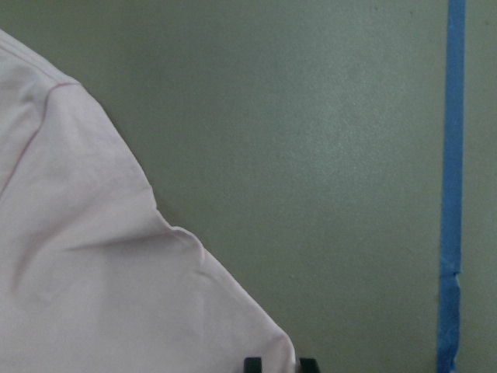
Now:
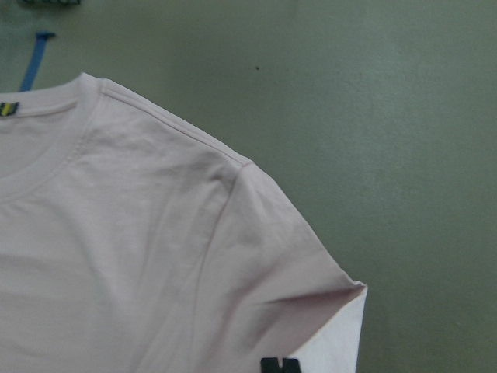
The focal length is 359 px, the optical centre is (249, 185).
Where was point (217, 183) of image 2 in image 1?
[29, 106]
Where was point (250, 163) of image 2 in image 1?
[72, 84]
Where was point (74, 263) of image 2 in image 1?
out of view
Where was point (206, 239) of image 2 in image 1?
[5, 173]
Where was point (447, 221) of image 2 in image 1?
[296, 158]
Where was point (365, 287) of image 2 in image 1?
[189, 234]
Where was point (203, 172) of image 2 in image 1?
[13, 92]
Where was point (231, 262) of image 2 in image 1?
[32, 200]
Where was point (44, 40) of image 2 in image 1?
out of view
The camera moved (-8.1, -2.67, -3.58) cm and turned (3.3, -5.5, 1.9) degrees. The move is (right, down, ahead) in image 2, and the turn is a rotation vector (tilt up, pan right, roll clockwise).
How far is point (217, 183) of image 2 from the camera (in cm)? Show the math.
Match in image 1: (29, 106)
Lens distortion: small
Corrected for the turn = (29, 106) rotated by (-3.3, 5.5, -1.9) degrees = (74, 137)
Parallax in x = 74 - 217 = -143 px
Pixels from centre = 74 - 249 = -175 px
Depth = (focal length · move right - pixels from centre · move ahead) / parallax = (359 · (-8.1) - (-175) · (-3.58)) / (-143) = (-2907.9 - 626.5) / (-143) = -3534.4 / (-143) = 24.7 cm
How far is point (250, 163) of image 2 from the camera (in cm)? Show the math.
Match in image 1: (72, 84)
Lens distortion: small
Corrected for the turn = (72, 84) rotated by (-3.3, 5.5, -1.9) degrees = (112, 115)
Parallax in x = 112 - 250 = -138 px
Pixels from centre = 112 - 249 = -137 px
Depth = (focal length · move right - pixels from centre · move ahead) / parallax = (359 · (-8.1) - (-137) · (-3.58)) / (-138) = (-2907.9 - 490.46) / (-138) = -3398.36 / (-138) = 24.6 cm
